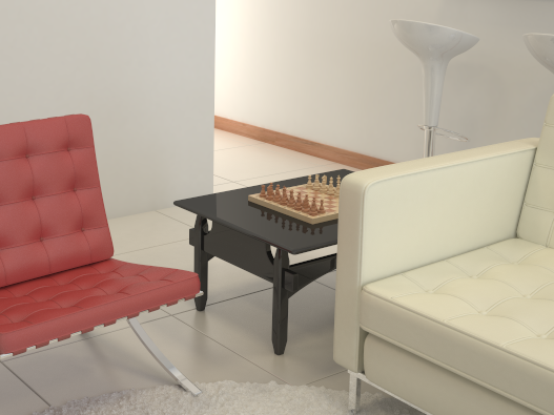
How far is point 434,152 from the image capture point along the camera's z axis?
4964 mm

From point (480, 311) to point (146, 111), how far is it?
249cm

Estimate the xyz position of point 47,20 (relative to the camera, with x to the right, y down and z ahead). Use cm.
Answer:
(-106, -87, 419)

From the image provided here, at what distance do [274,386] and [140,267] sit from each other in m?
0.57

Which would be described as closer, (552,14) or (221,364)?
(221,364)

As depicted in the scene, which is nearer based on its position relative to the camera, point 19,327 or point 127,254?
point 19,327

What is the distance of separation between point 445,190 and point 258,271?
0.75m

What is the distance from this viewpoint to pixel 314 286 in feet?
12.9

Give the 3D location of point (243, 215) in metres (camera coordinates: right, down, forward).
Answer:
(-0.12, 0.03, 3.41)

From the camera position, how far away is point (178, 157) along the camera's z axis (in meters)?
4.88

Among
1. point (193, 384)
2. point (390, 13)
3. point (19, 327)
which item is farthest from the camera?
point (390, 13)

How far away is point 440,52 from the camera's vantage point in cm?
468

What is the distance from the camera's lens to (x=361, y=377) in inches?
112

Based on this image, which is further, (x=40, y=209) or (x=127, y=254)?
(x=127, y=254)

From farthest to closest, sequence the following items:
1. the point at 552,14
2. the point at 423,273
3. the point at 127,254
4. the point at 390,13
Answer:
the point at 390,13
the point at 552,14
the point at 127,254
the point at 423,273

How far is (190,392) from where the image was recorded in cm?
298

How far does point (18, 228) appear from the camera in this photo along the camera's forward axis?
293 centimetres

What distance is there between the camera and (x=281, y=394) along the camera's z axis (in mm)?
2999

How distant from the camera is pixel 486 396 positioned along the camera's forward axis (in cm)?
247

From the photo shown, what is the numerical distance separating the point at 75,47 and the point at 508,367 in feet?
8.90

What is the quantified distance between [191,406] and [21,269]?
68cm

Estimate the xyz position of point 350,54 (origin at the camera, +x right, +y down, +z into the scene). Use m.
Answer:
(0.45, -0.95, 5.75)

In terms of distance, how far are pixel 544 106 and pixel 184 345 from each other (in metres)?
2.44
